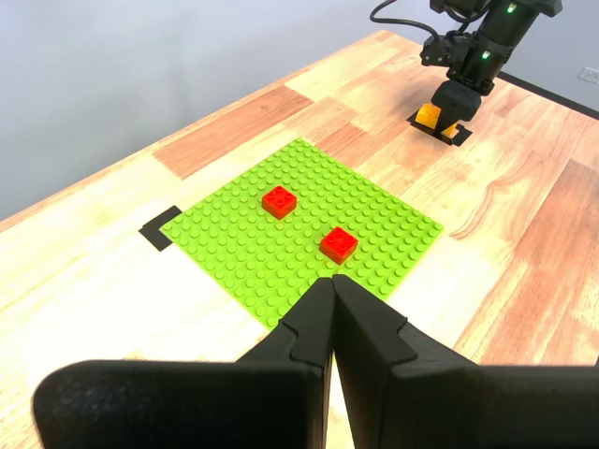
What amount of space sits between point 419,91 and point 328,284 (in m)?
0.692

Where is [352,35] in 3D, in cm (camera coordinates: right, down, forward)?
(24.8, -84.4, 163.7)

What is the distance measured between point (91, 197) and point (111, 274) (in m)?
0.126

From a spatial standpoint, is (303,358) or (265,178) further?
(265,178)

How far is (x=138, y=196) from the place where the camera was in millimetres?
471

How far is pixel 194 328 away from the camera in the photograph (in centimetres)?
36.6

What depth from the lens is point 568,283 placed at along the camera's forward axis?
43.3 centimetres

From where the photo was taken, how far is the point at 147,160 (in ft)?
1.695

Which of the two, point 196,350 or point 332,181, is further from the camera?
point 332,181

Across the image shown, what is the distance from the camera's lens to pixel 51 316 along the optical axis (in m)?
0.364

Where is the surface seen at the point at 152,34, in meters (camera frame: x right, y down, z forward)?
(-0.386, -0.506, 0.972)

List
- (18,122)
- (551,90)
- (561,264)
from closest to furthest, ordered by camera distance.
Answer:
(561,264), (18,122), (551,90)

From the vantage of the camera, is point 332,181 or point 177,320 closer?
point 177,320

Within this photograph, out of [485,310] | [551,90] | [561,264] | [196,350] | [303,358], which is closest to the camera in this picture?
[303,358]

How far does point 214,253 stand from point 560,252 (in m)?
0.430

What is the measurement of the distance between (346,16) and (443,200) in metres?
1.321

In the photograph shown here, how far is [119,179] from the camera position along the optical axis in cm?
49.0

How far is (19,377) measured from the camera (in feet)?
1.072

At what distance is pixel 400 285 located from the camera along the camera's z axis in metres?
0.414

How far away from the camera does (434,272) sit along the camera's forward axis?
0.429m

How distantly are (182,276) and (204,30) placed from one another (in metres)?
0.941

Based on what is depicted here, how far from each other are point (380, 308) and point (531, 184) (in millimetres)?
573

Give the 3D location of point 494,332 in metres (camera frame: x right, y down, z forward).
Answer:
(0.209, 0.115, 0.387)
